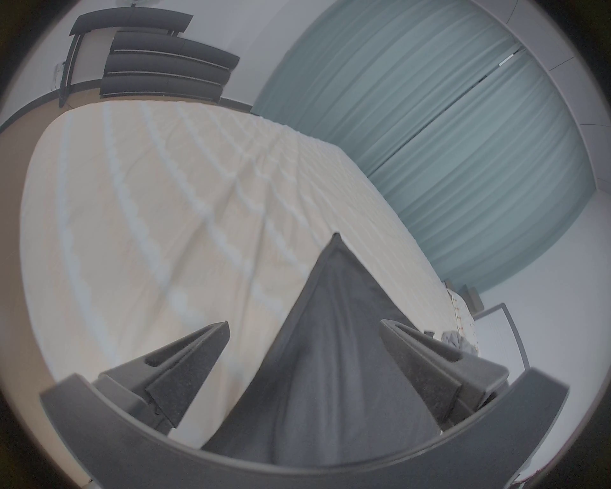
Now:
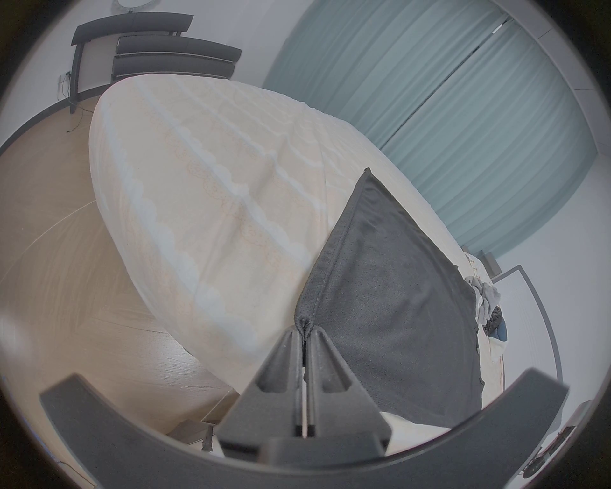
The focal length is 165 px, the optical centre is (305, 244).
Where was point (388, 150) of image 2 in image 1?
[379, 176]
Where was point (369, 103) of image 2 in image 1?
[365, 126]
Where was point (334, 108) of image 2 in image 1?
[328, 127]
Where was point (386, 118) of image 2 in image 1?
[381, 143]
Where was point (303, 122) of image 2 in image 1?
[263, 164]
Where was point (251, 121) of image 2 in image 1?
[167, 188]
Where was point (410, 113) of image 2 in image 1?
[407, 140]
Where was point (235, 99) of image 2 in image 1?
[170, 139]
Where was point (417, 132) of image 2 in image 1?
[412, 161]
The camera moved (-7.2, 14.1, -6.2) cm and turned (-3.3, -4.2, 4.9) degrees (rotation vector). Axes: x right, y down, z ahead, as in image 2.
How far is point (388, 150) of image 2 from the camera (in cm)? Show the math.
Same point in image 1: (379, 176)
Lens distortion: too large to triangulate
Estimated depth: about 129.0 cm
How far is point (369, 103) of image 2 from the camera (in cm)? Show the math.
Same point in image 1: (365, 126)
Lens distortion: too large to triangulate
Estimated depth: about 114.6 cm
